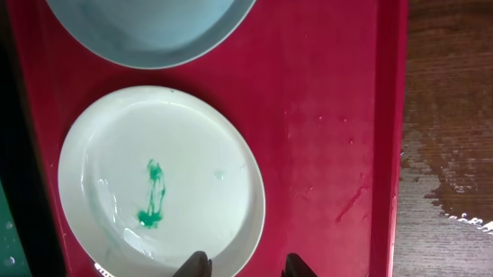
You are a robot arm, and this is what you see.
[request] Answer left or right: which side of the tray at (299, 78) is the hand on in the photo? Answer in JSON.
[reply] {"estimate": "left"}
[request] The tray at (299, 78) remains still. In the picture, must the plate at (161, 191) travel down or up to get to it? Answer in JSON.
[reply] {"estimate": "up"}
[request] Moving the tray at (299, 78) toward the plate at (161, 191): is that a move to the left or to the right in this view? Answer in JSON.
[reply] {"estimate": "left"}
